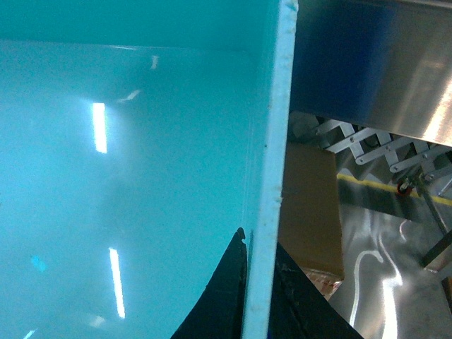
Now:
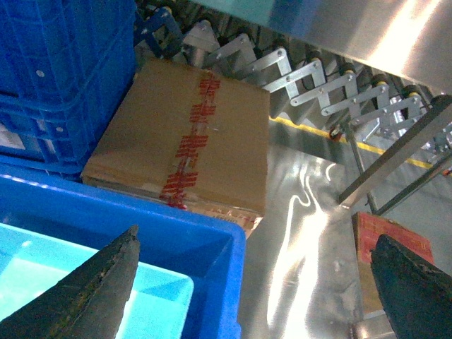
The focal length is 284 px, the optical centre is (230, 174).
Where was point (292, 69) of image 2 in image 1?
[356, 130]
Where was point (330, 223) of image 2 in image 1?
[416, 289]
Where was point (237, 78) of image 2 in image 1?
[301, 142]
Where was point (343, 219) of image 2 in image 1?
[432, 285]
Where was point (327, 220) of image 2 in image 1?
[412, 286]
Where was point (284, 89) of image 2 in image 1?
[348, 149]
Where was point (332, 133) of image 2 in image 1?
[400, 188]
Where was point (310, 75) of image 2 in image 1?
[374, 134]
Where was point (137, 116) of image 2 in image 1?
hidden
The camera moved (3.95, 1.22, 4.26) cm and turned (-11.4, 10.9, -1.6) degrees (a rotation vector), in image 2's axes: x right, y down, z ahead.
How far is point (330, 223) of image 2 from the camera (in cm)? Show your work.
Same point in image 1: (416, 289)
Lens distortion: small
Corrected for the turn = (416, 289) rotated by (11.4, -10.9, 1.6) degrees = (337, 224)
Disparity in x = 337 - 330 = 7 px, too small to triangulate
Estimated depth ≈ 87.1 cm
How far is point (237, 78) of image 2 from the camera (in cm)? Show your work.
Same point in image 1: (301, 142)
Lens distortion: small
Corrected for the turn = (301, 142) rotated by (11.4, -10.9, 1.6) degrees = (249, 86)
Disparity in x = 249 - 237 = 12 px
Pixels from centre = 249 - 230 = 19 px
Depth = (focal length × move right - pixels from centre × move ahead) / disparity = (284 × 3.95 - 19 × 4.26) / 12 = (1121.8 - 80.94) / 12 = 1040.86 / 12 = 86.7 cm
